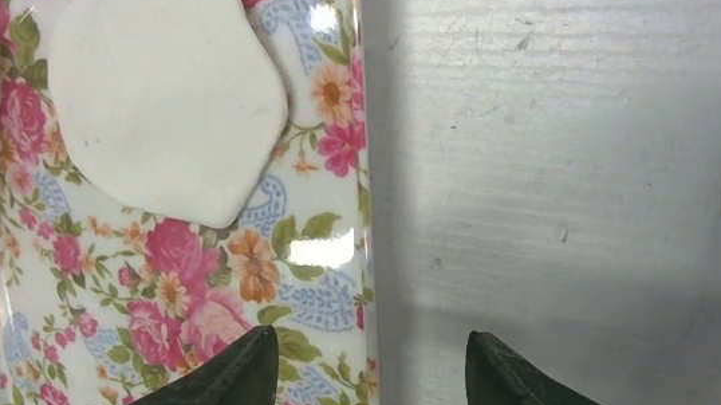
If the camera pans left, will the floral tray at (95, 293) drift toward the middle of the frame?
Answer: yes
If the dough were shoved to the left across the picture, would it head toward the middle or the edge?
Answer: the edge
